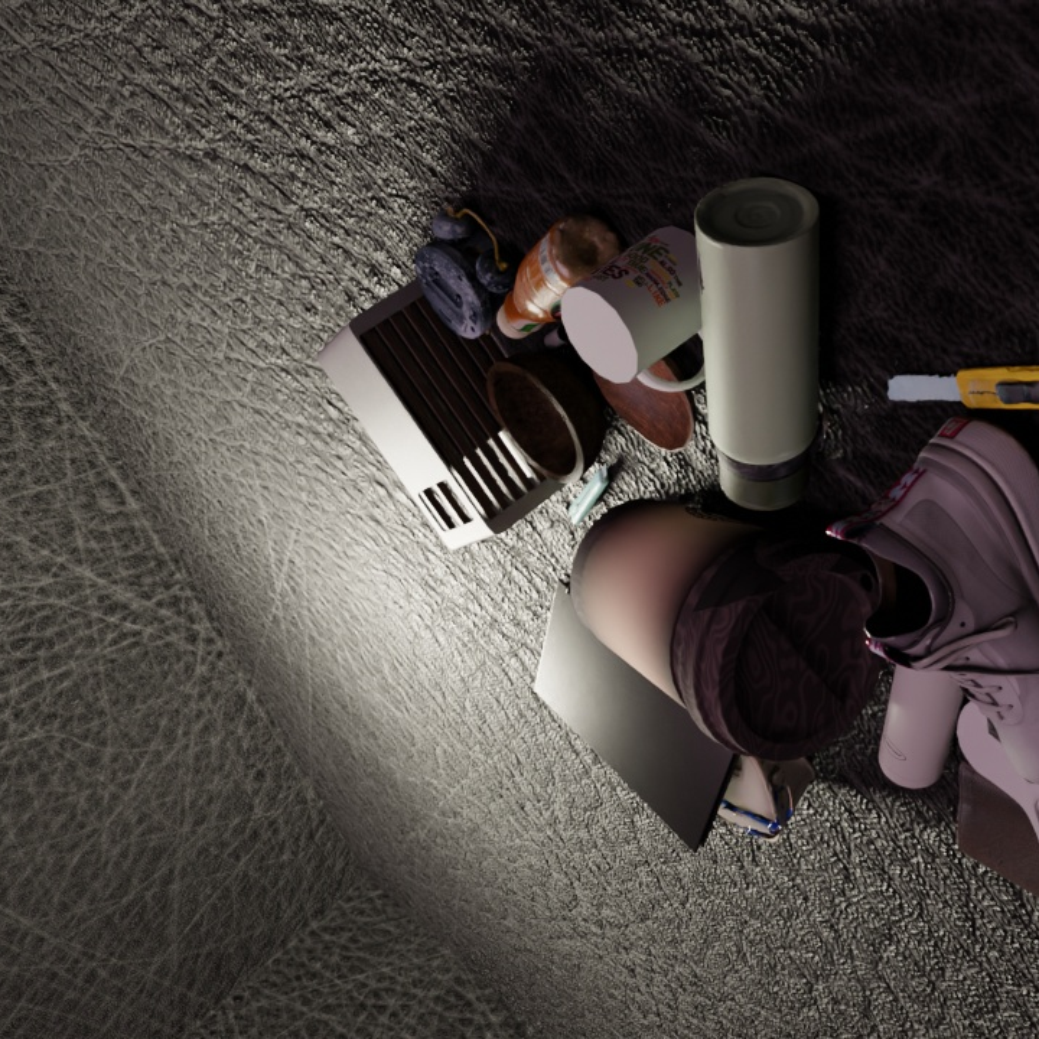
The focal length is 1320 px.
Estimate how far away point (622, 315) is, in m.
0.886
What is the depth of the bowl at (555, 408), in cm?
113.9
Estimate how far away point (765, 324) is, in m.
0.831
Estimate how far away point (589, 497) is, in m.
1.230
